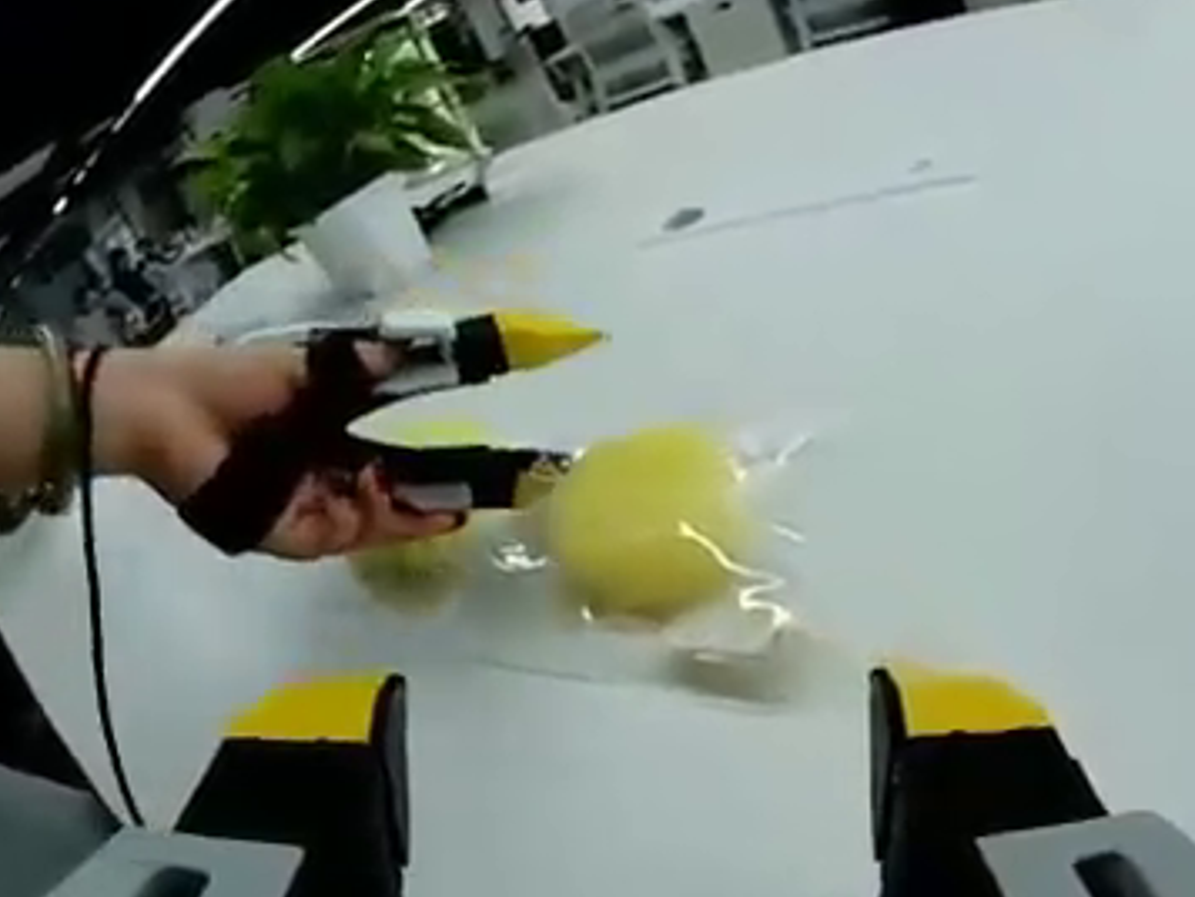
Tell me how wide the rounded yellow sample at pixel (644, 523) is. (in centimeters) 8 cm
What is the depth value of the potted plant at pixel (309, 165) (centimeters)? 72 cm
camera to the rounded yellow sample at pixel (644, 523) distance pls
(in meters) 0.26 m
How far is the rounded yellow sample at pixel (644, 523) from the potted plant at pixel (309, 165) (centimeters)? 67 cm
